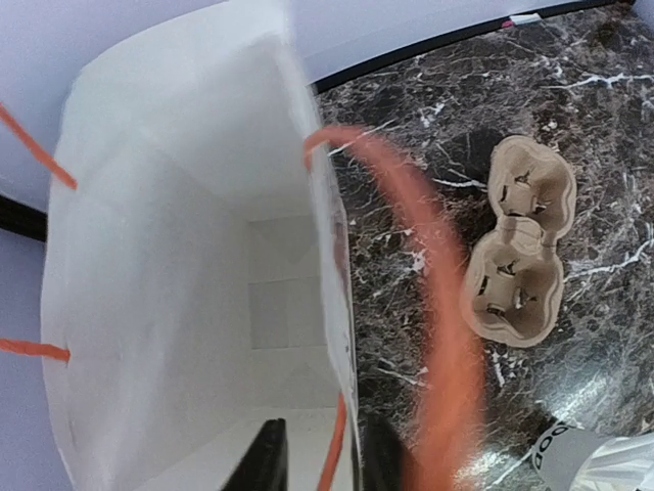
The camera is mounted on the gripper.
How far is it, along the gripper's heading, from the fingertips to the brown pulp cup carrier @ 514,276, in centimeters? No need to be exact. 23 cm
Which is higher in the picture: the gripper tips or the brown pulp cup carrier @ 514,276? the brown pulp cup carrier @ 514,276
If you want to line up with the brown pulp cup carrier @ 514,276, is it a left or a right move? right
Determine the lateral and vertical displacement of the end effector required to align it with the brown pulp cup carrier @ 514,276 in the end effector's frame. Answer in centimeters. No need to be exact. 21 cm right, 8 cm down
